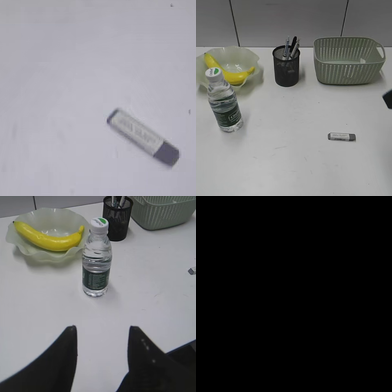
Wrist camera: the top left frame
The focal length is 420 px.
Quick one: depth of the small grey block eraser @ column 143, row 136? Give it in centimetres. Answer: 33.2
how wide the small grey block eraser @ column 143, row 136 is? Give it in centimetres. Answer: 1.7
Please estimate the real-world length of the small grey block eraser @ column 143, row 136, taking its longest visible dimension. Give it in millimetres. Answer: 66
